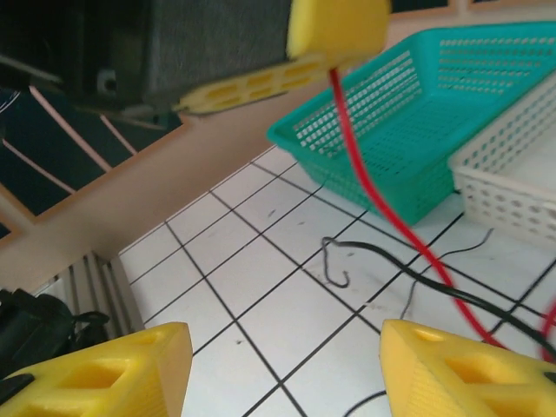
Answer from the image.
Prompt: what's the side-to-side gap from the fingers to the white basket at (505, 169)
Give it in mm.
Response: Roughly 260 mm right for the white basket.

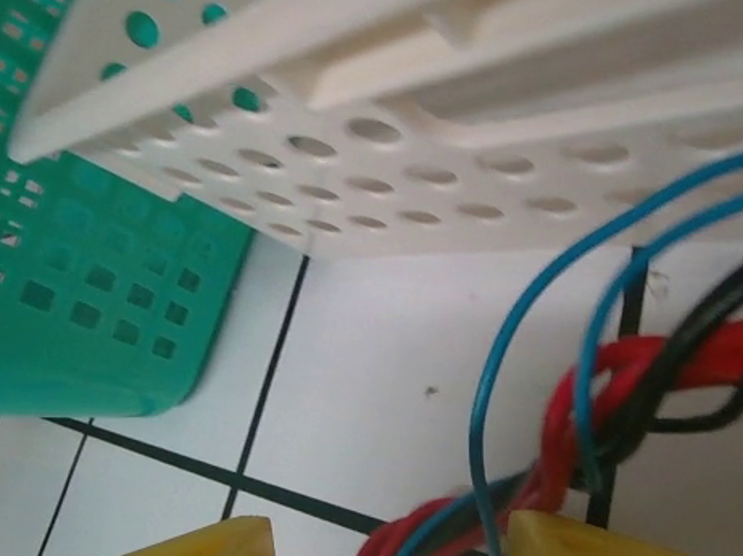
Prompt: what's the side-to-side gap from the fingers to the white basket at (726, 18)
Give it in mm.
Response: Roughly 29 mm right for the white basket at (726, 18).

